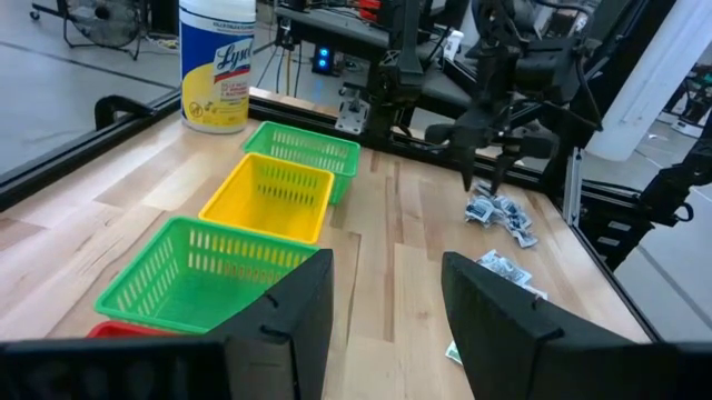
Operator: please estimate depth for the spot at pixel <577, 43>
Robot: The distance from the camera to the spot at pixel <577, 43> is 44.2 cm.
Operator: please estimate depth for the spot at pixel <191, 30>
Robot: The distance from the camera to the spot at pixel <191, 30> is 51.5 cm.
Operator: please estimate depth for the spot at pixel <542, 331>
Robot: The distance from the camera to the spot at pixel <542, 331> is 6.1 cm.
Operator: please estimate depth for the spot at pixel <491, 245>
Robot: The distance from the camera to the spot at pixel <491, 245> is 51.9 cm.
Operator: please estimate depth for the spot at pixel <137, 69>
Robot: The distance from the camera to the spot at pixel <137, 69> is 314.3 cm.
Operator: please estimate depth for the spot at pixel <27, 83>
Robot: The distance from the camera to the spot at pixel <27, 83> is 245.9 cm.
